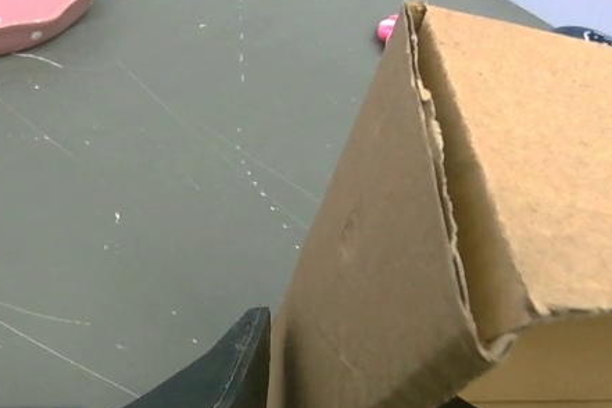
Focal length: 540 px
the box at (519,244) lateral offset ... Right 2.3 cm
